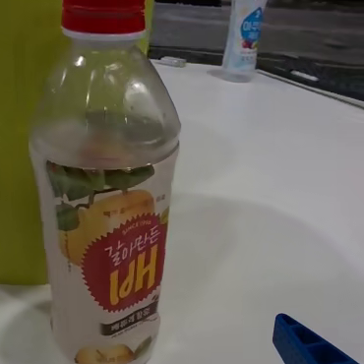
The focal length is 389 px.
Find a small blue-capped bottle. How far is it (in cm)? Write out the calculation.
Pixel: (244, 19)
Opposite edges: (231, 15), (261, 22)
Span in pixels = √((261 - 231)² + (22 - 15)²) = 31 px
Real span ≈ 5.6 cm
Distance from the camera = focal length · real span / span in pixels = 389 · 5.6 / 31 = 70.3 cm
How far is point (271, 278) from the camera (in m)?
0.30
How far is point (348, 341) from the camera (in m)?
0.26
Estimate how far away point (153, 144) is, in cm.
15.0
